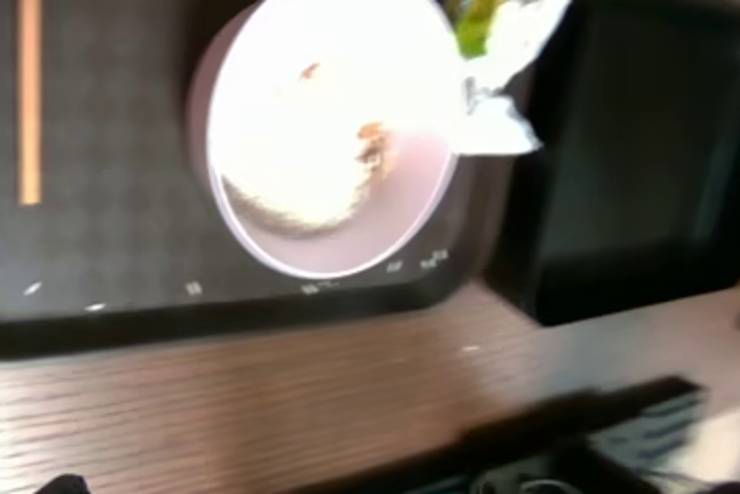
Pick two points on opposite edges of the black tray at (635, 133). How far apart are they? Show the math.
True size ~ 20.0 cm
Edge pixels: (617, 311), (690, 3)
Apparent size = sqrt((690 - 617)**2 + (311 - 3)**2) = 317 px
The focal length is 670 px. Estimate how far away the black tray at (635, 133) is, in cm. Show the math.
Depth = focal length * true size / apparent size = 670 * 20.0 / 317 = 42.3 cm
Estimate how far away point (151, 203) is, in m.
0.275
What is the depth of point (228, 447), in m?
0.344
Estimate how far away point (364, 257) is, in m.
0.293
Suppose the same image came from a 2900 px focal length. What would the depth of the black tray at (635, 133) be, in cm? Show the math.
Depth = focal length * true size / apparent size = 2900 * 20.0 / 317 = 183.0 cm
